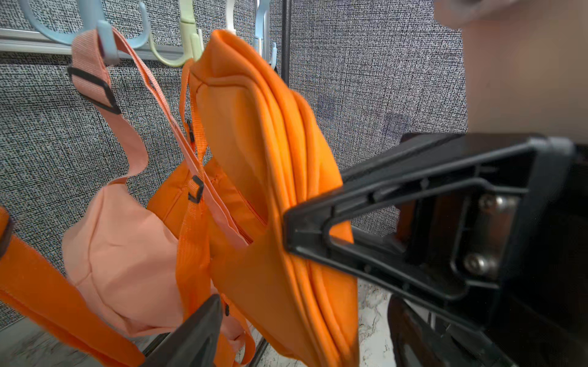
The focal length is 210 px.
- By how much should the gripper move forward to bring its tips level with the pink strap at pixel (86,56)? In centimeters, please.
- Roughly 9.6 centimeters ahead of the tips.
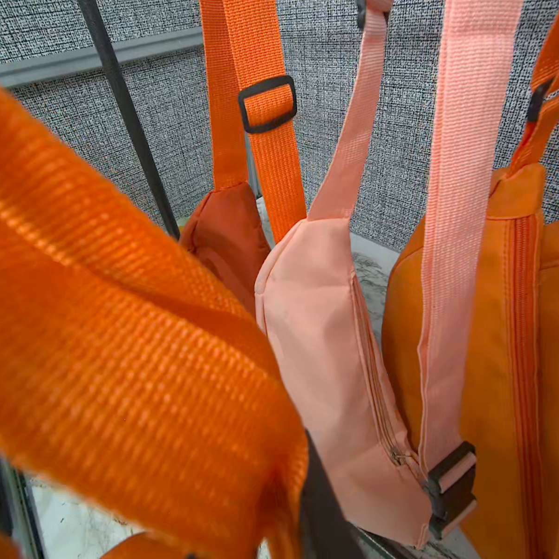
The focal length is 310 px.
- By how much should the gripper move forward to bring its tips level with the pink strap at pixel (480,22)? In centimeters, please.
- Roughly 9.5 centimeters ahead of the tips.
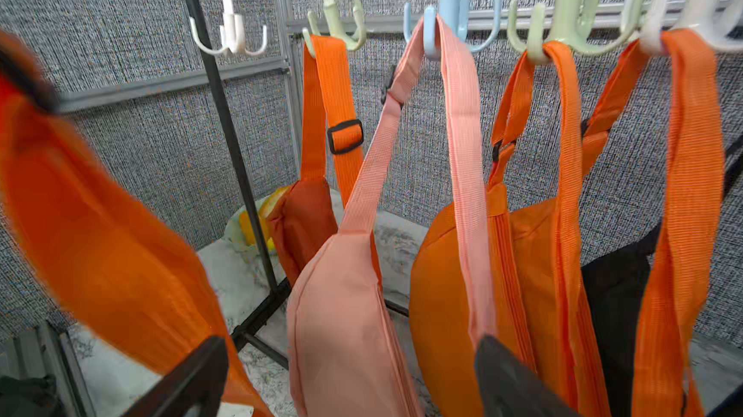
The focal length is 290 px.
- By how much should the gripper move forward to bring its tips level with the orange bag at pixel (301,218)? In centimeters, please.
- Roughly 26.7 centimeters ahead of the tips.
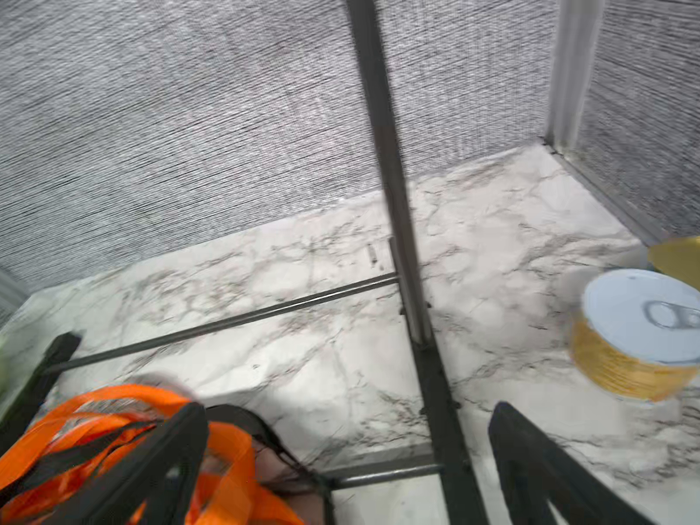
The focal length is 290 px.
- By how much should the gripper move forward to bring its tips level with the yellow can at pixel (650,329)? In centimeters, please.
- Roughly 10.3 centimeters ahead of the tips.
